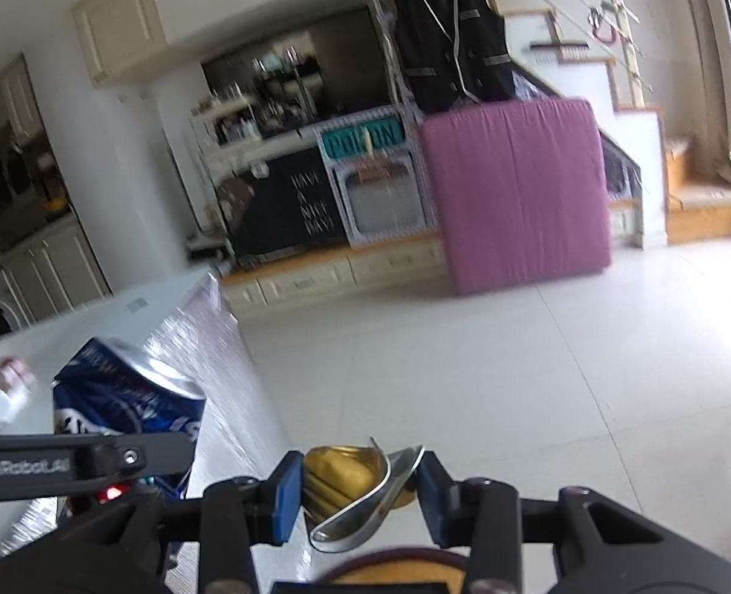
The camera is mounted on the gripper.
Query: What distance is the crushed gold can at 348,486 from the camera at, in centimetres? A rough figure will do. Return JSON.
Result: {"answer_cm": 12}
Query: Is the spot at 649,385 or the spot at 538,319 the nearer one? Return JSON.
Result: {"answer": "spot at 649,385"}
Query: Which is nearer to us in this shot, the spot at 286,386 or the black chalkboard cabinet at 294,209? Return JSON.
Result: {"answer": "spot at 286,386"}
